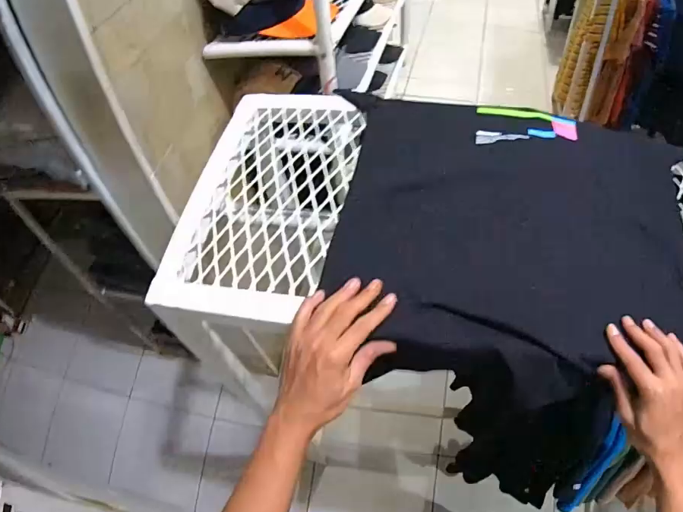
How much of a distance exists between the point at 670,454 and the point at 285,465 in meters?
0.40

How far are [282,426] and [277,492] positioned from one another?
0.226 ft

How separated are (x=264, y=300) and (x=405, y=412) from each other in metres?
1.04

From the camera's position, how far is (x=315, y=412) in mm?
459

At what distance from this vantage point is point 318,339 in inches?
18.72

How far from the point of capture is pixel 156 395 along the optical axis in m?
1.57

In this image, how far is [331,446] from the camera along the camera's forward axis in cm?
140.6

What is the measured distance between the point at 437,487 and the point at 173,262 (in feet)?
3.71

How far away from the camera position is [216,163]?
66.8 centimetres

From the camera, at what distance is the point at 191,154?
89.5 cm

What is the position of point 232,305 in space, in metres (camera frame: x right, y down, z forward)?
(-0.127, 0.054, 0.530)

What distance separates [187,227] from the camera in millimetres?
605

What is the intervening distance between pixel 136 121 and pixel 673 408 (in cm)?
91.6

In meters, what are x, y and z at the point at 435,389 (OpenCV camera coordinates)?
(0.299, 0.434, 1.459)

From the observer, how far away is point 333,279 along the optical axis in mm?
528

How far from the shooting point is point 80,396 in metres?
1.52

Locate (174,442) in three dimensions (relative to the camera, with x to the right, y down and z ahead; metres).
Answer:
(-0.625, 0.633, 1.511)
